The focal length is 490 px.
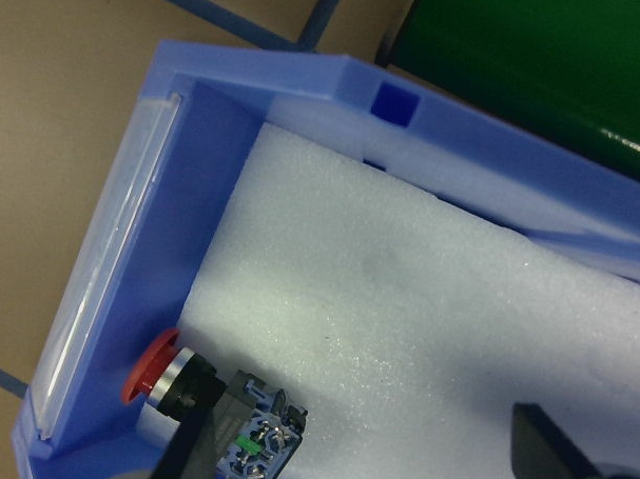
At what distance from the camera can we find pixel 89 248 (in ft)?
0.71

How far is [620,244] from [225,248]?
6.62 inches

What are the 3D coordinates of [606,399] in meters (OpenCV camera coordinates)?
(0.135, 0.075, 0.228)

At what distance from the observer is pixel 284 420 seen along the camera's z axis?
0.717 feet

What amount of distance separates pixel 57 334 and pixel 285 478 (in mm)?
130

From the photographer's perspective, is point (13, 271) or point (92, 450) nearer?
point (92, 450)

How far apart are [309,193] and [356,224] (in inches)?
1.08

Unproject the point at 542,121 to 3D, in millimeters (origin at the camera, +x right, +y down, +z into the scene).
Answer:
(84, -45, 186)

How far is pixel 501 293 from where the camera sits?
23.0cm

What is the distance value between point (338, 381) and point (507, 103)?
0.15 metres

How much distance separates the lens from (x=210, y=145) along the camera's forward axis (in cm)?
21.8

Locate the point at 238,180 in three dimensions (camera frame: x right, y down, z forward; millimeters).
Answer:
(-40, -29, 240)

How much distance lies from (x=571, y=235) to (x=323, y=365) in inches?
5.09

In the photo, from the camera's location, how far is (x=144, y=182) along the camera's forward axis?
20.2 centimetres

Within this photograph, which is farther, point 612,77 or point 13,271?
point 13,271

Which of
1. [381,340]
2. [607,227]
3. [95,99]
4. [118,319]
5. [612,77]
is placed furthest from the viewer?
[95,99]

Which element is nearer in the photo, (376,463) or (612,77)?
(612,77)

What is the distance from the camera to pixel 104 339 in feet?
0.70

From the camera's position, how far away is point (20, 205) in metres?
0.28

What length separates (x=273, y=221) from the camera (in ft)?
0.79

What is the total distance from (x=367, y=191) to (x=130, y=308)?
121mm

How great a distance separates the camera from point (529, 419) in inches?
5.18

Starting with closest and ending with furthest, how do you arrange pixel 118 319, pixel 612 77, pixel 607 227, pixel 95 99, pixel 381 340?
pixel 607 227
pixel 612 77
pixel 118 319
pixel 381 340
pixel 95 99
